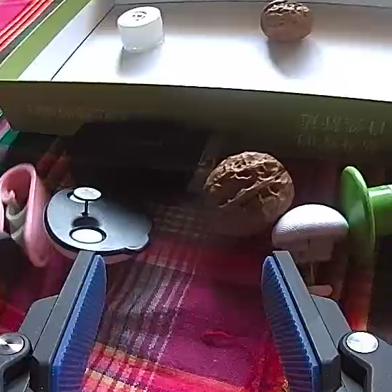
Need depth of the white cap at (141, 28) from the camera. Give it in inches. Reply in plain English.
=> Measured from the camera, the white cap at (141, 28) is 9.6in away.
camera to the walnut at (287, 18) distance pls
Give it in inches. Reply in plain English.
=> The z-distance from the camera to the walnut at (287, 18) is 8.6in.
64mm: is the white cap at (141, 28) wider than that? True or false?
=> False.
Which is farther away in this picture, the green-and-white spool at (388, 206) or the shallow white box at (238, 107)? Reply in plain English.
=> From the camera's viewpoint, the farther of the green-and-white spool at (388, 206) and the shallow white box at (238, 107) is the shallow white box.
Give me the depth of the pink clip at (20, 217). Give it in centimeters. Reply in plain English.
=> The range from the camera to the pink clip at (20, 217) is 16.1cm.
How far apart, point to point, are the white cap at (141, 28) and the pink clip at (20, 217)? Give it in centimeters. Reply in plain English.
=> The actual distance between the white cap at (141, 28) and the pink clip at (20, 217) is close to 13.6cm.
